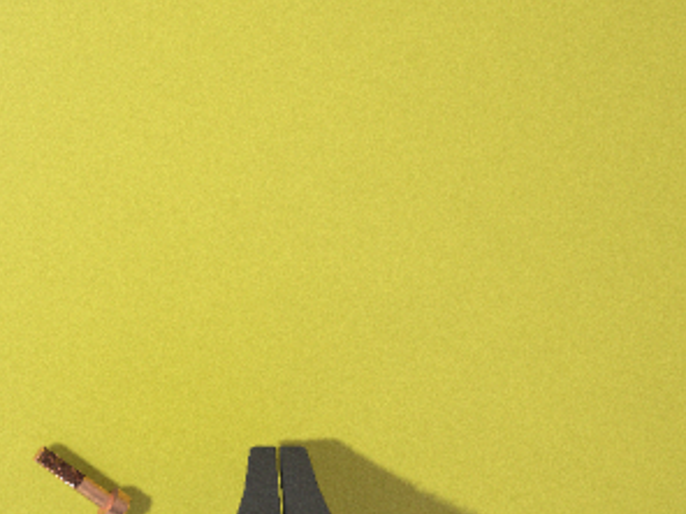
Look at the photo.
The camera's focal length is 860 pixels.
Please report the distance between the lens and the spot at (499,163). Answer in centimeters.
14.6 cm
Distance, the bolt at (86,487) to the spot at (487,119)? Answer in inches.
3.5 in
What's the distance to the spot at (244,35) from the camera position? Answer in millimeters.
130 mm
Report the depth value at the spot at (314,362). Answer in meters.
0.144 m
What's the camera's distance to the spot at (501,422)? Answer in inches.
6.2 in
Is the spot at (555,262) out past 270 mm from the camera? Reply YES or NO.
NO
